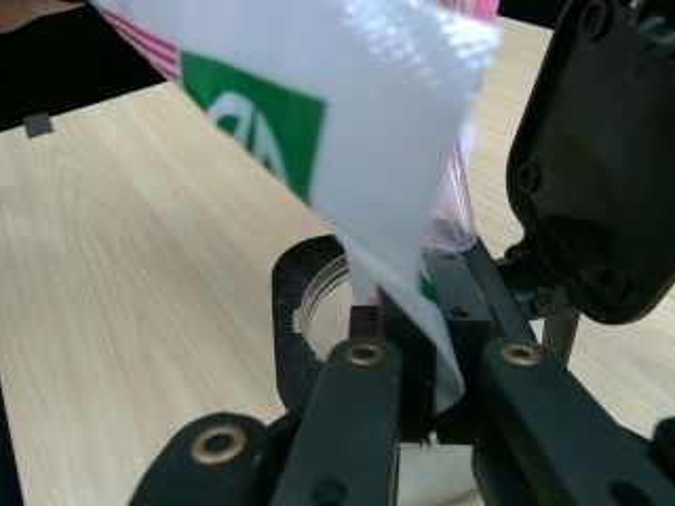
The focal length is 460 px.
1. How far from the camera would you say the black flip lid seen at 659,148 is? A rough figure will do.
9 centimeters.
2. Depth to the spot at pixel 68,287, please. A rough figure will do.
28 centimeters.
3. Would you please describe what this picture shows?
A black gripper holds white plastic packaging with a green patch and pink stripes above a light wood-grain table, with a black frame with a round opening and a raised black panel nearby.
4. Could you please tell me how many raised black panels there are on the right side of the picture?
There is one raised black panel on the right.
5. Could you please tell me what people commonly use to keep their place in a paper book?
A bookmark
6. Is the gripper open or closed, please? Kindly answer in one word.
Closed
